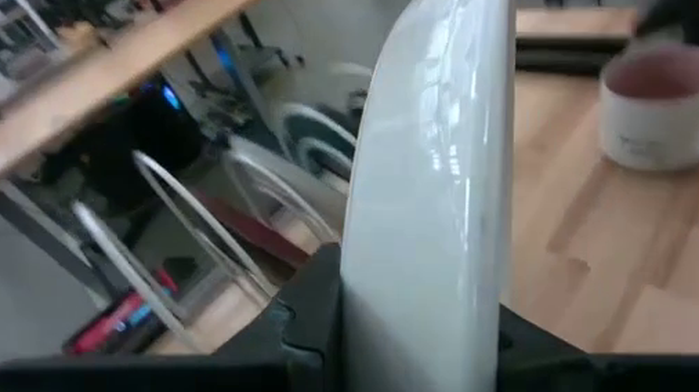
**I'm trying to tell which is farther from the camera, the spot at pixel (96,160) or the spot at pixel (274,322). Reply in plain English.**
The more distant is the spot at pixel (96,160).

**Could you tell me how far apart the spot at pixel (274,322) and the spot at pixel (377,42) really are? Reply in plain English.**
My estimate is 312.8 cm.

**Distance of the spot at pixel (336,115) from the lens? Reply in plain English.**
Roughly 42.5 cm from the viewpoint.

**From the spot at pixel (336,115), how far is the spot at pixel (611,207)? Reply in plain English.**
Straight line: 28.4 cm.

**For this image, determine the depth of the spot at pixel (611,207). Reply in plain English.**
Close to 44.6 cm.

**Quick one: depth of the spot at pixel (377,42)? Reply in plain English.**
It's 300.3 cm away.

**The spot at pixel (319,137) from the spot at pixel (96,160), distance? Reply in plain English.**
I'd say 200.8 cm.

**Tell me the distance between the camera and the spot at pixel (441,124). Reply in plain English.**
About 7.4 cm from the camera.

